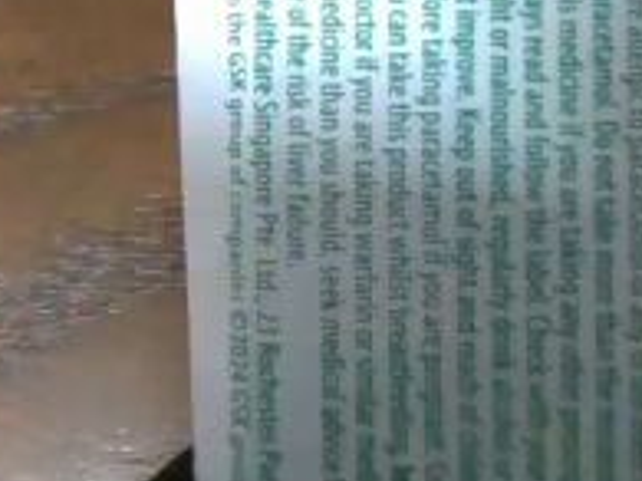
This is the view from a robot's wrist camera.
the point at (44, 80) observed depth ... 10.3 centimetres
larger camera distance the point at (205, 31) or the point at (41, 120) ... The point at (41, 120)
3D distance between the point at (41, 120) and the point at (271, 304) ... 3.5 centimetres
